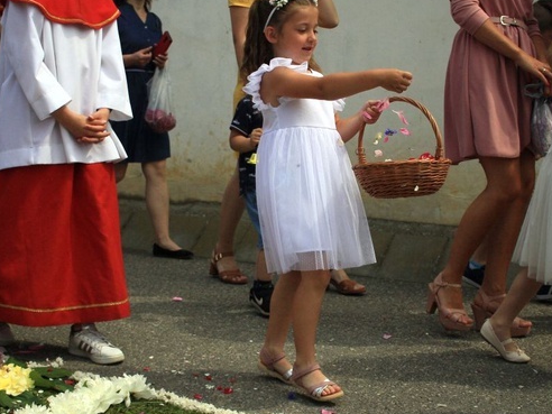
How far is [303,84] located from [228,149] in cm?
464

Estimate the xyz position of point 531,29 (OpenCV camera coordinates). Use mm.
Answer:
(1326, -921, 6146)

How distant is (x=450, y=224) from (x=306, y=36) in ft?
11.7

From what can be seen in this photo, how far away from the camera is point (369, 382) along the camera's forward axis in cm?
509

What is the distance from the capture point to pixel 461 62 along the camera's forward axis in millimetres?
6031

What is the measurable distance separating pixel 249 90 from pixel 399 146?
11.8 ft

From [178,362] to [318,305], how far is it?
845mm

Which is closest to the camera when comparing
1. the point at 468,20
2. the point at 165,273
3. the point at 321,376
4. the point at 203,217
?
the point at 321,376

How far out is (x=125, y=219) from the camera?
30.4ft

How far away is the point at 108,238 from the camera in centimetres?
541

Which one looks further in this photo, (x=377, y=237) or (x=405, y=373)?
(x=377, y=237)

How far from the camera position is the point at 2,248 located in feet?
17.6

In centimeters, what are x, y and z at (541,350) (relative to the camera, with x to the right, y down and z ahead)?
(126, 68, 566)

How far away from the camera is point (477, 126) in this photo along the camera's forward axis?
5.92m

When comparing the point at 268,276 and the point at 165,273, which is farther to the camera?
the point at 165,273

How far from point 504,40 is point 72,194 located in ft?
7.34

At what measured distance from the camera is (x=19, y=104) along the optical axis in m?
5.32

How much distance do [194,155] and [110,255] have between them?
4127 millimetres

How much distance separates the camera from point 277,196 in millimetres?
4845

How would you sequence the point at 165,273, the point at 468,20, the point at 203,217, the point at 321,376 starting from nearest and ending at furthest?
the point at 321,376, the point at 468,20, the point at 165,273, the point at 203,217

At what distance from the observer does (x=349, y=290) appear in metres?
6.95

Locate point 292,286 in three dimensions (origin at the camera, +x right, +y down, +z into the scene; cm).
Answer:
(7, 34, 502)
